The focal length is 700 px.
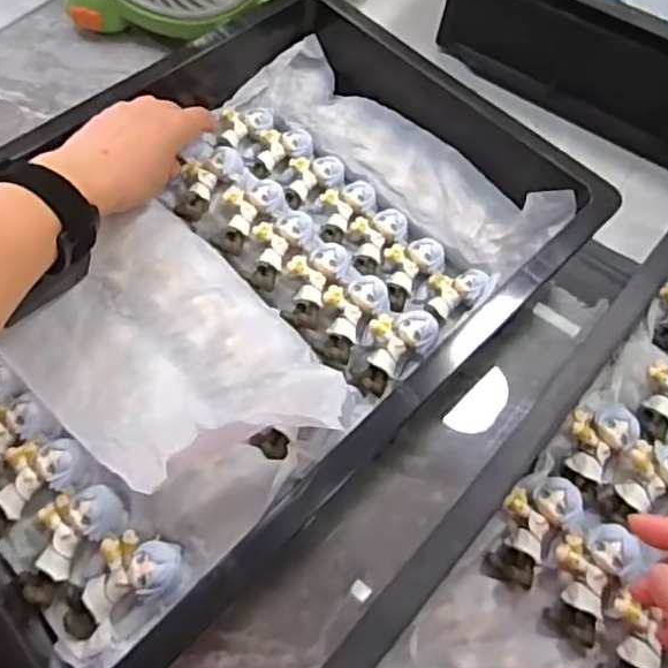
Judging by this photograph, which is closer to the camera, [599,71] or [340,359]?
[340,359]

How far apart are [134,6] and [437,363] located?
415mm

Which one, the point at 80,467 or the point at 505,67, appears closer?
the point at 80,467

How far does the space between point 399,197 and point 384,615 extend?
0.30m

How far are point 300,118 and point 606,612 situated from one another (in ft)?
1.30

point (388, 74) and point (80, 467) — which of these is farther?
point (388, 74)

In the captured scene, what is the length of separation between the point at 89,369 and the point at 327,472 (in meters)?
0.16

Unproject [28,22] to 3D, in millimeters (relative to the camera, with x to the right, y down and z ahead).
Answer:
(-291, -296, 603)

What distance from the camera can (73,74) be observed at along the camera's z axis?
59.7 cm

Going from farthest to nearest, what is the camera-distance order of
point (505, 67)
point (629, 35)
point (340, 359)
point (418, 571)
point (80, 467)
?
point (505, 67) > point (629, 35) > point (340, 359) > point (80, 467) > point (418, 571)

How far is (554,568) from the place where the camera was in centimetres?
42.4

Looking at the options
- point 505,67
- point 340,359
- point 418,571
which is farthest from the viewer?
point 505,67

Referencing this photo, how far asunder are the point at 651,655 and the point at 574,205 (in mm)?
265

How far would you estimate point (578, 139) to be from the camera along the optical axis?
624 mm

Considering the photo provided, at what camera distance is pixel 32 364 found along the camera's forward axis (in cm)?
41.1

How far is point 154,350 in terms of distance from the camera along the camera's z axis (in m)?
0.42

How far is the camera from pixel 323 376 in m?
0.42

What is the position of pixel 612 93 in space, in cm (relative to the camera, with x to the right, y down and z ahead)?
(23.5, -20.7, 58.2)

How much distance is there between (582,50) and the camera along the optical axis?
1.843 feet

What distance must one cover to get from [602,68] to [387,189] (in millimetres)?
214

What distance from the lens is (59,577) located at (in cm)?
38.5

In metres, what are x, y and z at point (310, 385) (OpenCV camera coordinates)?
(-0.015, 0.026, 0.412)

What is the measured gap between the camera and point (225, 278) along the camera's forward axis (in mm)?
457
